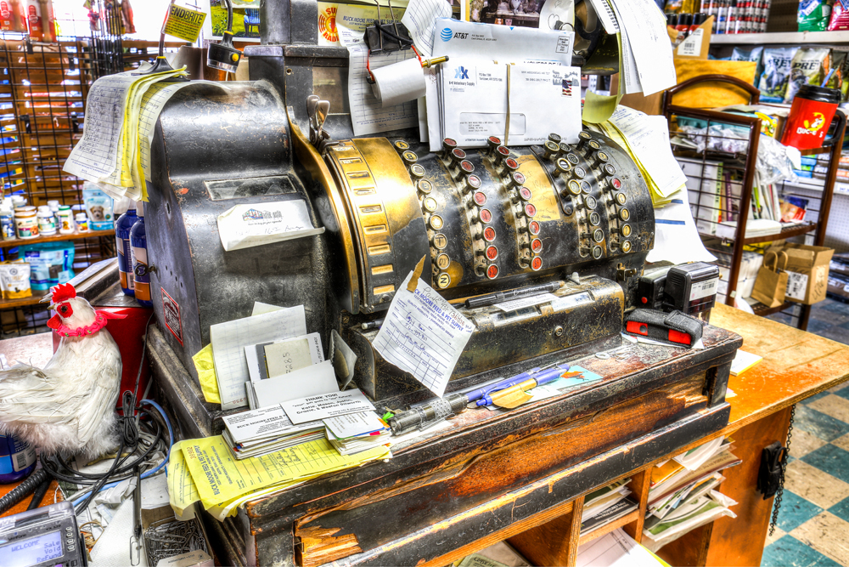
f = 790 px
> Please report the distance between the lens and the white envelope at (x=528, y=102). Answer in a sentence.
The white envelope at (x=528, y=102) is at a depth of 120.7 cm.
> Please report the distance between the lens and the surface at (x=672, y=223). Answer in a sentence.
The surface at (x=672, y=223) is at a depth of 138.1 cm.
> Please report the distance between the lens and the pen on counter at (x=511, y=295). Answer in a sentence.
The pen on counter at (x=511, y=295) is at a depth of 113.5 cm.
> Please report the distance between the lens and the surface at (x=238, y=165). Answer in a sentence.
The surface at (x=238, y=165) is at a depth of 104.5 cm.
> Please report the distance between the lens and the surface at (x=345, y=120). Answer in a sentence.
The surface at (x=345, y=120) is at a depth of 112.4 cm.
